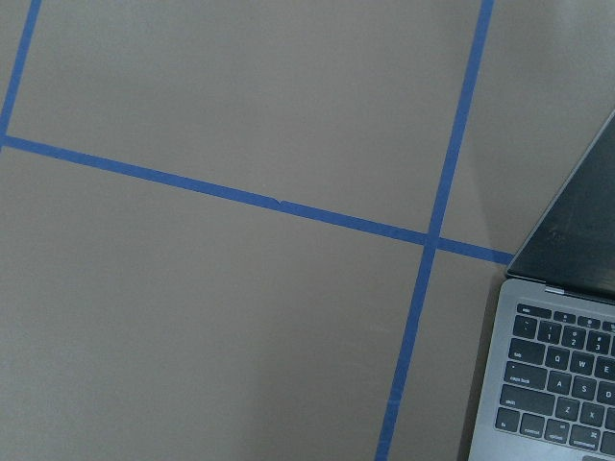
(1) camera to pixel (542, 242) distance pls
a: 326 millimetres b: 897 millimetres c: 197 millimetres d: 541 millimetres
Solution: a
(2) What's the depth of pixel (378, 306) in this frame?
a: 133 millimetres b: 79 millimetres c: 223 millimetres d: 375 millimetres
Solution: d
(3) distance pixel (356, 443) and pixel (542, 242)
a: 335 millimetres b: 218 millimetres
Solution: b
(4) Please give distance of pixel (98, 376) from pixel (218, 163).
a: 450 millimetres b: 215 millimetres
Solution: b
